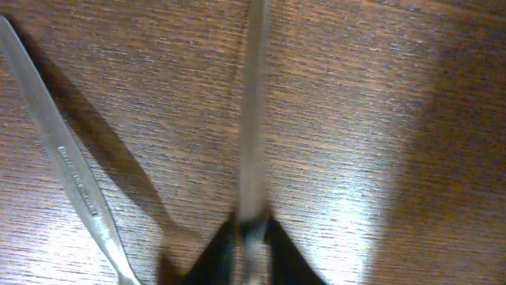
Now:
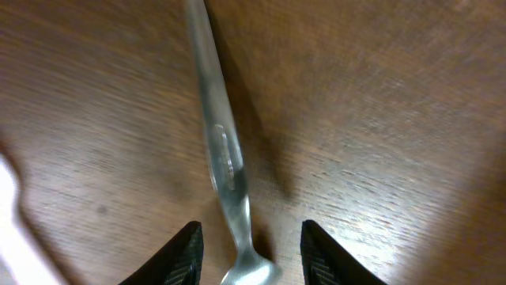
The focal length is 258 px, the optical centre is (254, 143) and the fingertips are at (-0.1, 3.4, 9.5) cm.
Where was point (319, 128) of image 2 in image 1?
[180, 130]
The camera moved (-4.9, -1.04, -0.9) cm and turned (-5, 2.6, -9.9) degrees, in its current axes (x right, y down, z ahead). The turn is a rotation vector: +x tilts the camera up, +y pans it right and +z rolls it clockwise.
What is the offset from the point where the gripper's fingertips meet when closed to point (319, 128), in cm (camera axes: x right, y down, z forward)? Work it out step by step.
Same point in image 1: (180, 130)
Lens distortion: small
Without the rotation = (180, 130) rotated by (5, -2.6, 9.9) degrees = (172, 93)
Parallax in x = 172 − 319 = -147 px
Pixels from centre = 172 − 254 = -82 px
Depth = (focal length × move right − pixels from centre × move ahead) ÷ parallax = (258 × (-4.9) − (-82) × (-0.9)) ÷ (-147) = (-1264.2 − 73.8) ÷ (-147) = -1338 ÷ (-147) = 9.1 cm
Right of the camera = (x − centre x) × depth ÷ focal length = (319 − 254) × 9.1 ÷ 258 = 2.3 cm
Down from the camera = (y − centre y) × depth ÷ focal length = (128 − 143) × 9.1 ÷ 258 = -0.5 cm
Offset = (right, down, depth) − fingertips = (2.3, -0.5, 9.1) − (-0.1, 3.4, 9.5) = (2.4, -3.9, -0.4) cm
Would closing now pinch that exact spot? no
